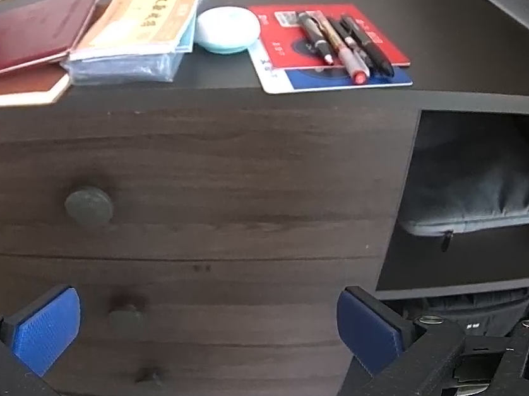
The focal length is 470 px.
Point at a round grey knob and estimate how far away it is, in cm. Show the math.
Position in the image: (89, 206)
Edges: (65, 198), (113, 215)
Apparent size = sqrt((113 - 65)**2 + (215 - 198)**2) = 51 px
True size ~ 4.5 cm
Depth = focal length * true size / apparent size = 470 * 4.5 / 51 = 41.5 cm
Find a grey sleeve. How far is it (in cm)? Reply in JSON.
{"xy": [483, 192], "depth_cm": 52.7}
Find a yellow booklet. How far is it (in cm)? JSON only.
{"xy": [145, 19], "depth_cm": 36.2}
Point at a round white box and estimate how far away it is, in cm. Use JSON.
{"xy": [227, 29], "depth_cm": 37.1}
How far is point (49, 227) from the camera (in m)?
0.443
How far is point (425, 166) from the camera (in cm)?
58.1
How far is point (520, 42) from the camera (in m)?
0.399
